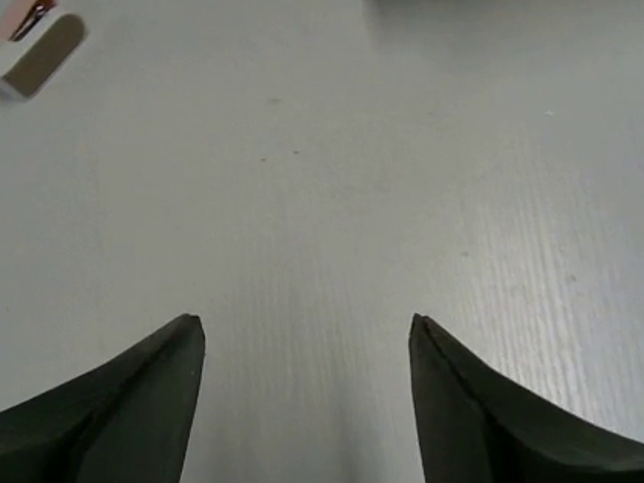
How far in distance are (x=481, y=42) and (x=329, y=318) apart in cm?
17.7

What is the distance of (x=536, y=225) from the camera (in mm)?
306

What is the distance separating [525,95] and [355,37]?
10.3 centimetres

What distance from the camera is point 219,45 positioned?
36.6 cm

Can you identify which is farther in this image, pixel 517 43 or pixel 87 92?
pixel 87 92

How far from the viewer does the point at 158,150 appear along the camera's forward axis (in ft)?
1.16

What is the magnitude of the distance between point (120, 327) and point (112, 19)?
0.649ft

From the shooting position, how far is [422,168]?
32.4cm

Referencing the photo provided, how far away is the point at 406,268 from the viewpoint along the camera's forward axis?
31.0cm

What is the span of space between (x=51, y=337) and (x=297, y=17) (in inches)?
9.16

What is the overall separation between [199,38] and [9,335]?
206mm

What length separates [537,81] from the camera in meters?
0.33

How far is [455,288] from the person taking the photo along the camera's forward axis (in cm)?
30.3

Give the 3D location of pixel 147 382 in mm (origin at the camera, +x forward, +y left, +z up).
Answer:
(109, 32, -26)

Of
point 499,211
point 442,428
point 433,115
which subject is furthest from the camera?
point 433,115

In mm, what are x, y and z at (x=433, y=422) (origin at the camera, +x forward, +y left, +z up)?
(122, -23, -38)

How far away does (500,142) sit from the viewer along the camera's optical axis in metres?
0.32

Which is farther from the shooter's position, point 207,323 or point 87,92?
point 87,92

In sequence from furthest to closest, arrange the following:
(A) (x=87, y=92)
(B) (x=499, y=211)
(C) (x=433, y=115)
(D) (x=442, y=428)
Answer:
(A) (x=87, y=92) → (C) (x=433, y=115) → (B) (x=499, y=211) → (D) (x=442, y=428)

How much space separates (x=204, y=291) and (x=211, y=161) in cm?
7.6

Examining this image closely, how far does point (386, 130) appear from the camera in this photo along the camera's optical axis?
333 millimetres

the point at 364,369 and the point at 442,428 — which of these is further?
the point at 364,369

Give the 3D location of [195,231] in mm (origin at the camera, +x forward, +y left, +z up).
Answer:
(334, 70, 5)
